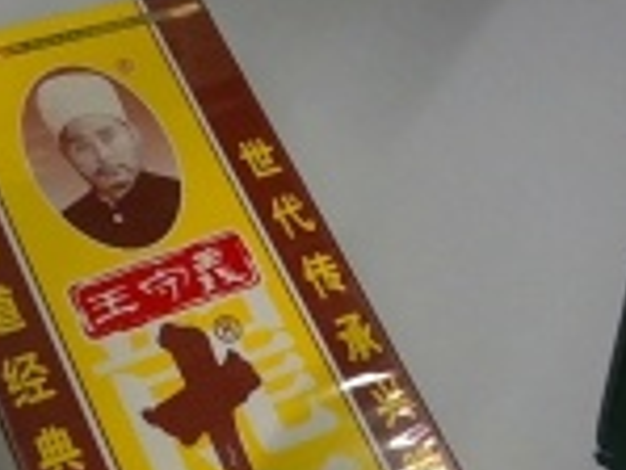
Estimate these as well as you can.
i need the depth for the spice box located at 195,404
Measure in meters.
0.123 m
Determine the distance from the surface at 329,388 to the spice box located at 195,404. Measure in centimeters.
2.0 cm
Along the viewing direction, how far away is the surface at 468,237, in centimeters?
18.5 cm
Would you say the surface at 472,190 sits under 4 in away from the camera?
no
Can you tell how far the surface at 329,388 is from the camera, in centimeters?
13.2 cm
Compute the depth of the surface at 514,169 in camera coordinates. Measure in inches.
7.8 in
